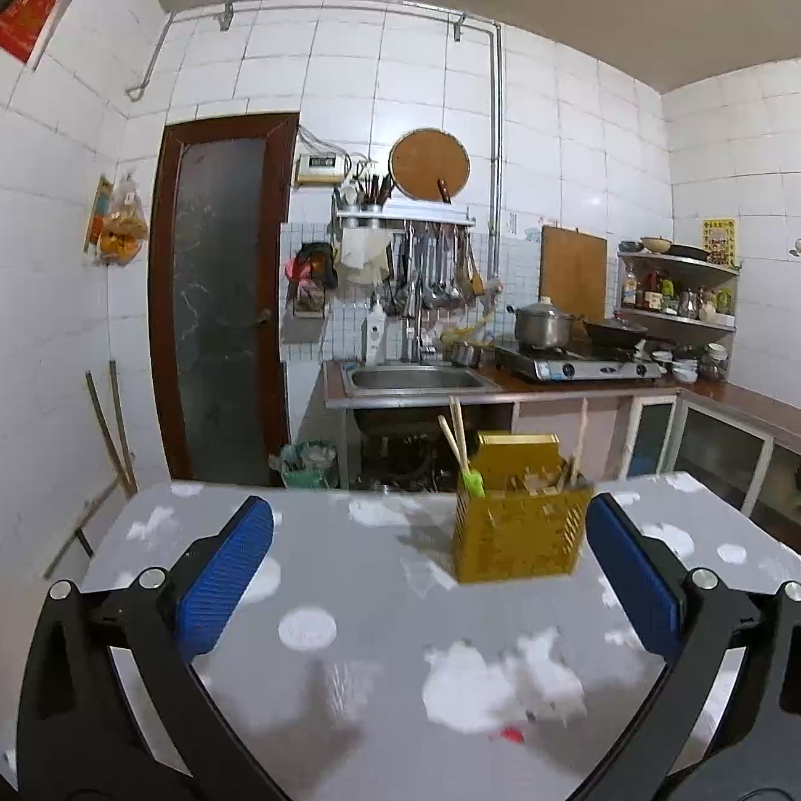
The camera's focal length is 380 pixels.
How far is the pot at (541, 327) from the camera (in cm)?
148.8
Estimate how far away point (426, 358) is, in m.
1.652
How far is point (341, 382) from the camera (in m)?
1.267
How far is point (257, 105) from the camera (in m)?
1.200
